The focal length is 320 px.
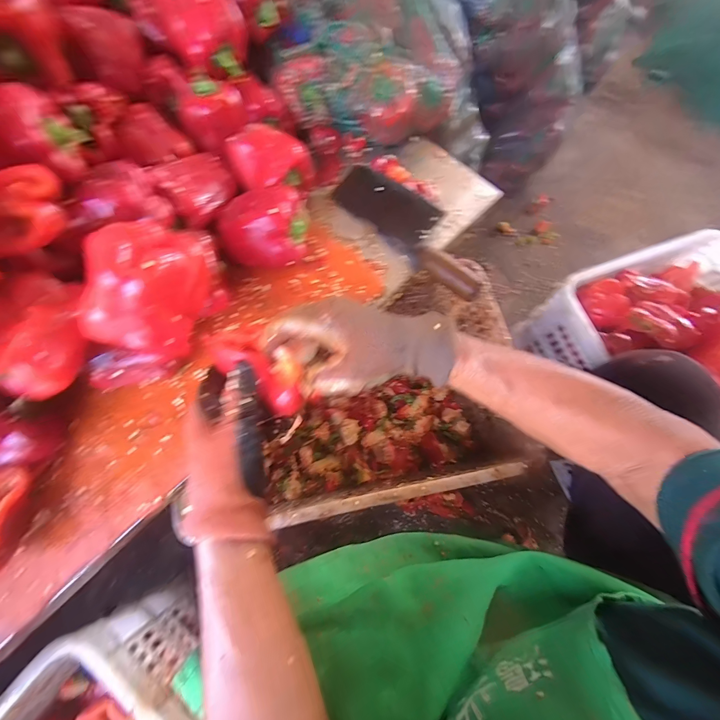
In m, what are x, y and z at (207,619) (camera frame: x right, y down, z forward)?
(-0.102, 0.174, 0.214)

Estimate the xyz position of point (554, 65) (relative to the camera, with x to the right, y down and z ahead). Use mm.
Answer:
(394, -598, 648)

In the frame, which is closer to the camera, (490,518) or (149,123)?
(149,123)

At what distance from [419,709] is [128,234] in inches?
17.76

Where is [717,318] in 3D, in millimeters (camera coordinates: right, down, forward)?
(485, -56, 433)

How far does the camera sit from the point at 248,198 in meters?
0.37

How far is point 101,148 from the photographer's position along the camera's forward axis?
0.35 meters

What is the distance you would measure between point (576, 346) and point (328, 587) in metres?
0.50

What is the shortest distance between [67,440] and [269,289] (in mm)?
256

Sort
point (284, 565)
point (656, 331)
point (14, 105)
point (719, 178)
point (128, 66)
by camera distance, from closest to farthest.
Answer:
point (14, 105) < point (128, 66) < point (656, 331) < point (284, 565) < point (719, 178)

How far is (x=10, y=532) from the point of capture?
0.28 metres

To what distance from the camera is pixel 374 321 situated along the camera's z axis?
0.823ft

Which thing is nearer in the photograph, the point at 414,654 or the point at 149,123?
the point at 414,654

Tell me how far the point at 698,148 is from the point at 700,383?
813 millimetres

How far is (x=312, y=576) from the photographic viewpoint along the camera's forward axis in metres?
0.35

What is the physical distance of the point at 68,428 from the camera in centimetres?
32.3

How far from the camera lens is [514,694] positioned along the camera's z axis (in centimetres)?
22.7

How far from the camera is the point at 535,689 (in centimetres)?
22.1

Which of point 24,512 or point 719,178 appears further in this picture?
point 719,178

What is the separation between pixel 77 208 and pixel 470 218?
1.436ft

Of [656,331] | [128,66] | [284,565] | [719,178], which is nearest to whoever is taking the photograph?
[128,66]

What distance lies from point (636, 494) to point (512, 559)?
0.443ft

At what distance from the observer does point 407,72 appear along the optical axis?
395 mm
